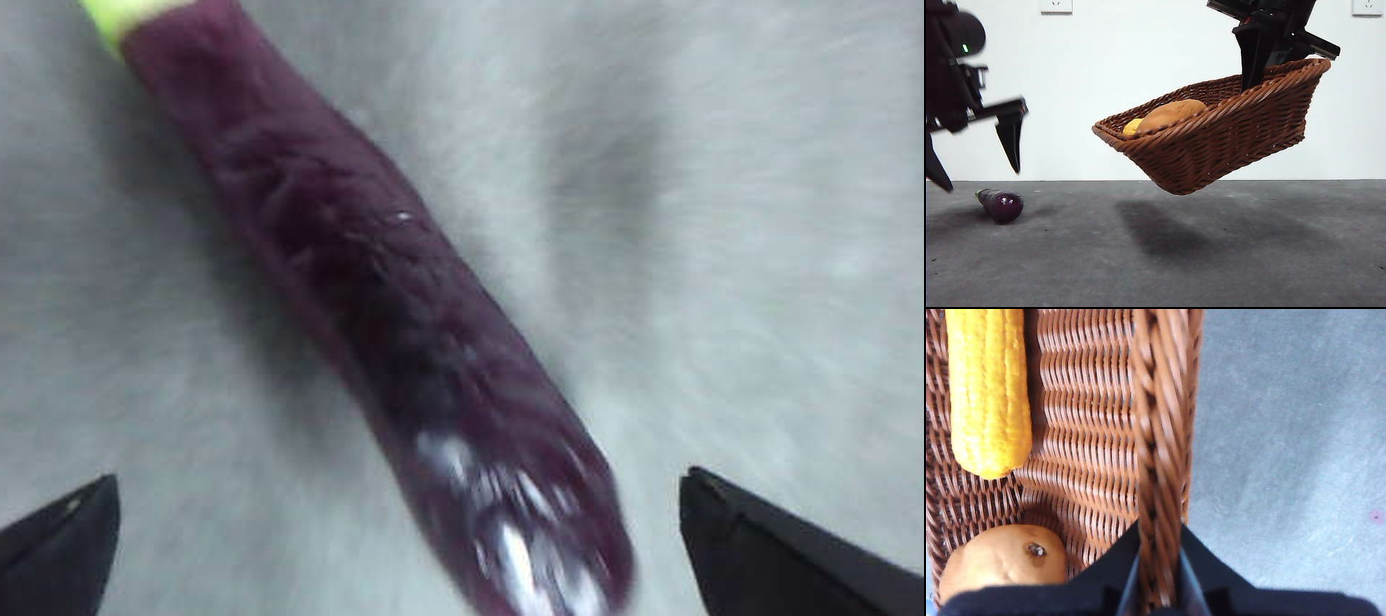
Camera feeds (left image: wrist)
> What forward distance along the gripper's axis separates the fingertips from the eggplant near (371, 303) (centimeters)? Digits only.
4.0
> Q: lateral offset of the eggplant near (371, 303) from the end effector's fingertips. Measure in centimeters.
left 0.6
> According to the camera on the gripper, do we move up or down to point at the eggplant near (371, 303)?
up
